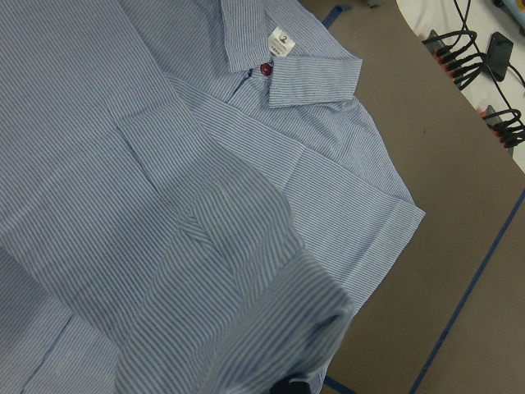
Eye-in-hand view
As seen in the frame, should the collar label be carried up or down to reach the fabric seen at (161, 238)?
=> Down
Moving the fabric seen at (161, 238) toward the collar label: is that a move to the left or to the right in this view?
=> Right
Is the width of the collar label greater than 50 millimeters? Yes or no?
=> No
